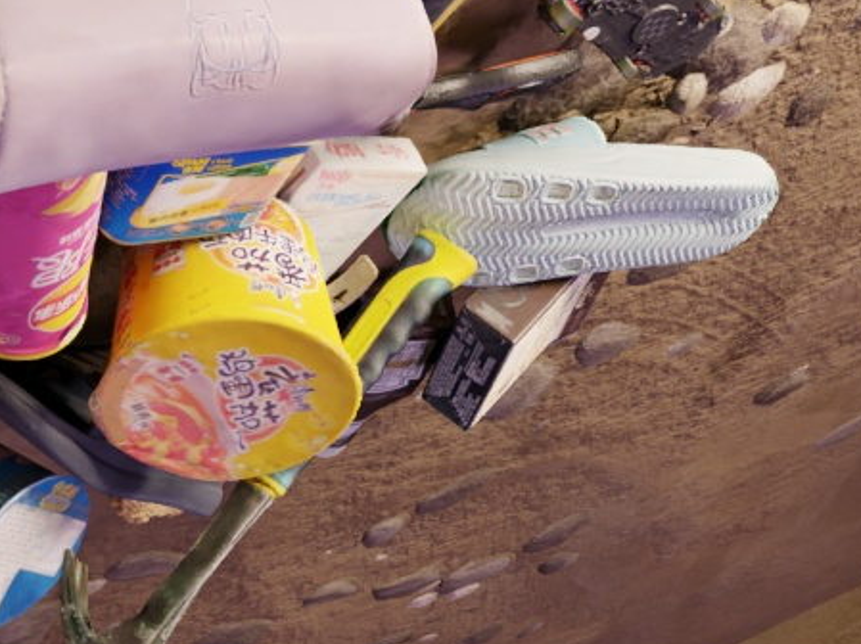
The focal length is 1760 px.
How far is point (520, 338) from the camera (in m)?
1.125
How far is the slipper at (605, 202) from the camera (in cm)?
107.9
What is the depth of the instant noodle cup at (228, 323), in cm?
95.1
